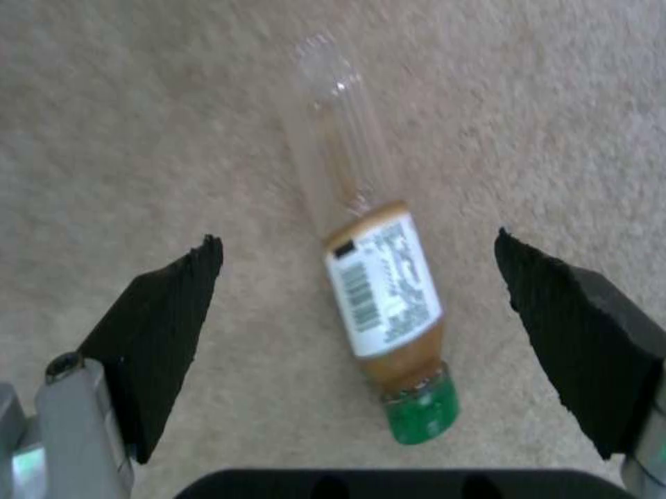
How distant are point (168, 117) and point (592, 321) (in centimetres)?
21.2

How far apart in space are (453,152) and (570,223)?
0.077m

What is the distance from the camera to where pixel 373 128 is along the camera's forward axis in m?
0.201

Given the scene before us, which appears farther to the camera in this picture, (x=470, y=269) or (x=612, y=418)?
(x=470, y=269)

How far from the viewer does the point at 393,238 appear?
6.42 inches

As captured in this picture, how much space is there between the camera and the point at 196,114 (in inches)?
7.87

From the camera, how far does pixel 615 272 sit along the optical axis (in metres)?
0.200

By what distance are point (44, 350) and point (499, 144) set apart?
0.280 metres

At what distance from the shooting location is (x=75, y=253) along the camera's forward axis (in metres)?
0.191

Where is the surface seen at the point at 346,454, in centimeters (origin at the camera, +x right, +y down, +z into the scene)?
(0.6, 9.0, 19.2)

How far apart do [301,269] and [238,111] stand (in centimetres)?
8.0

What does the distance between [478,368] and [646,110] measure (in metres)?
0.158

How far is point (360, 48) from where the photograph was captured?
0.206 metres

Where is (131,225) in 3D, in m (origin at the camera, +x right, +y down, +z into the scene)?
(-0.117, -0.008, 0.193)

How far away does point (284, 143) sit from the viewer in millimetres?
200

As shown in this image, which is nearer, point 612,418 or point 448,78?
point 612,418

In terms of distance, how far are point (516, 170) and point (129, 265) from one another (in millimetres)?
230

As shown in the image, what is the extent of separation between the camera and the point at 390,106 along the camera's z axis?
20.3 cm

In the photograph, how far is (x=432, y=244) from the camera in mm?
199

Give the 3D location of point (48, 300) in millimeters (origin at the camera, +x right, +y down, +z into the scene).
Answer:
(-163, 24, 190)
